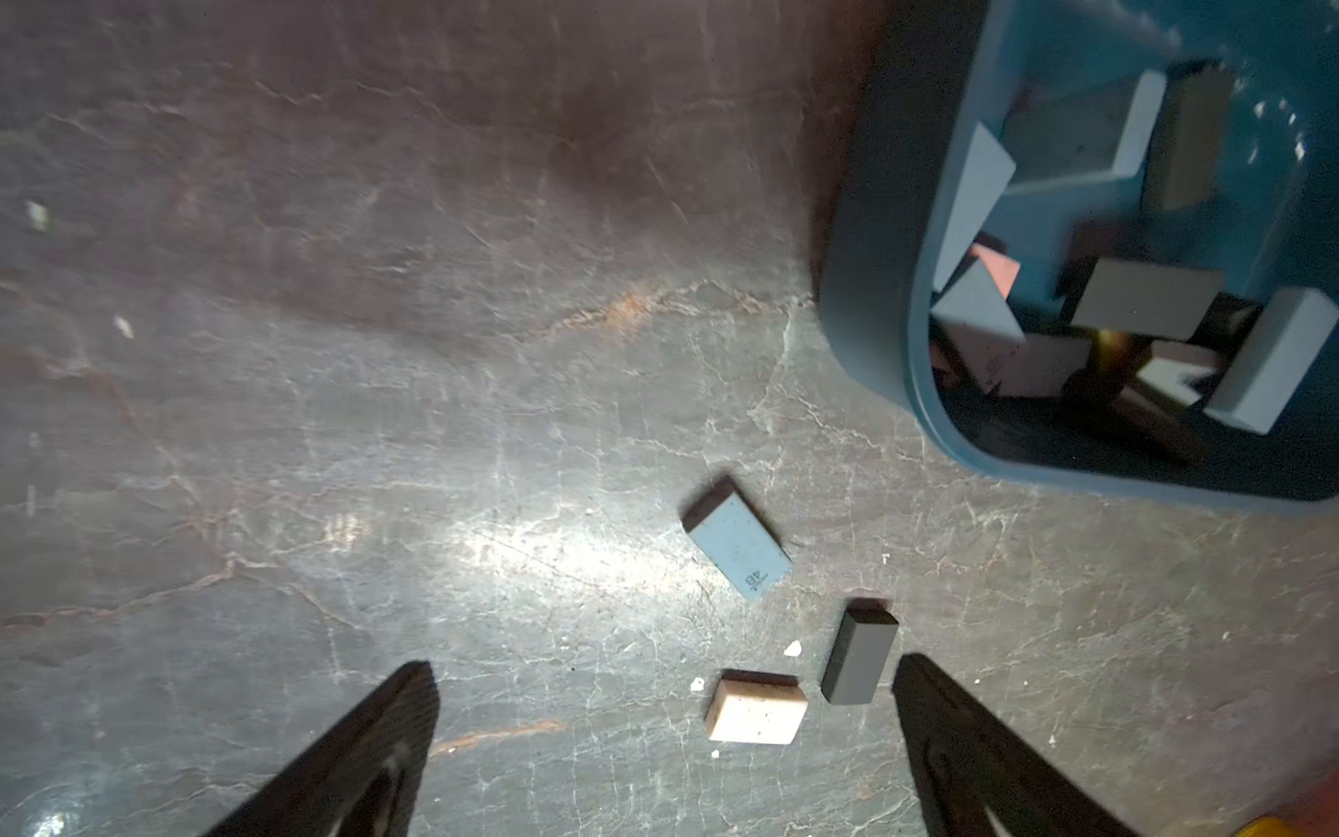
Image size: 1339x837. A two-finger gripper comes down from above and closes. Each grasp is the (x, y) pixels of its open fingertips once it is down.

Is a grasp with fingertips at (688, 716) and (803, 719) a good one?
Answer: Yes

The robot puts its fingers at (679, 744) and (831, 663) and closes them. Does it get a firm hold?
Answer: No

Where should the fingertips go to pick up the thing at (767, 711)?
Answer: [[737, 747], [771, 661]]

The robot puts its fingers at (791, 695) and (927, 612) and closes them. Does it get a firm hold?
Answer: No

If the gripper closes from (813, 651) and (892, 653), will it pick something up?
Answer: Yes

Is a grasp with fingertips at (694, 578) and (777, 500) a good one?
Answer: Yes

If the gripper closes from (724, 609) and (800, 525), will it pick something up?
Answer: Yes

